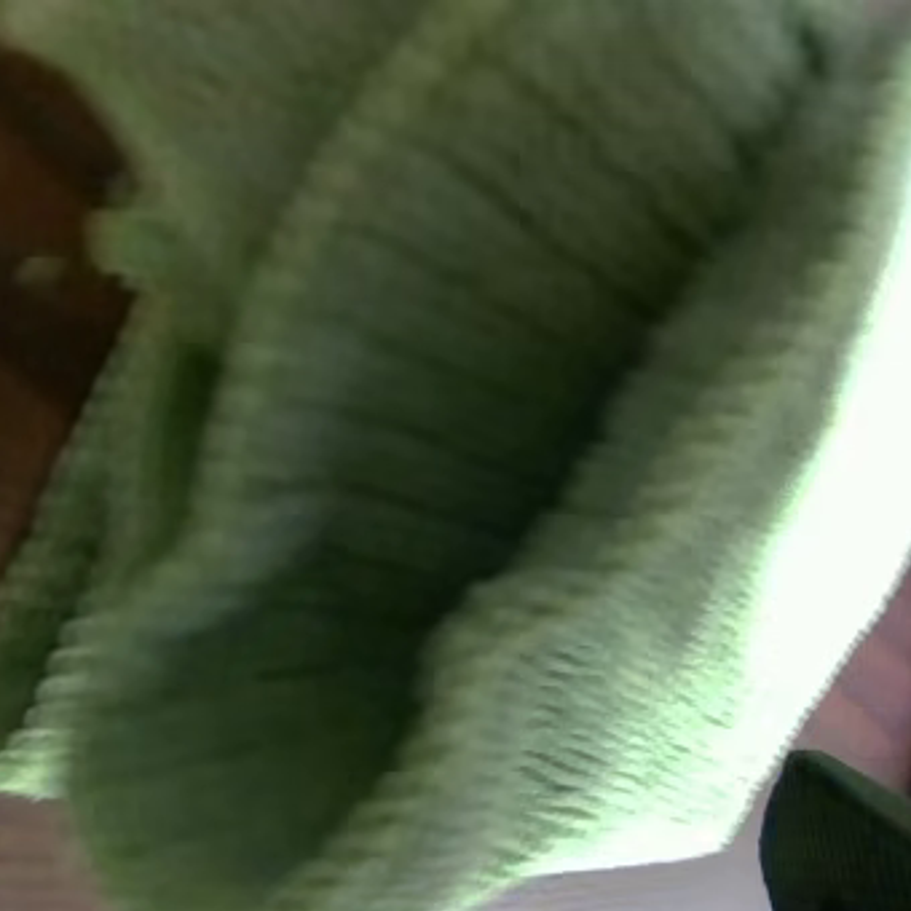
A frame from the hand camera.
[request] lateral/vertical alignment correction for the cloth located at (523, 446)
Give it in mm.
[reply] 16 mm right, 41 mm up
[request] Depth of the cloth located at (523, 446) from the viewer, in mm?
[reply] 77 mm
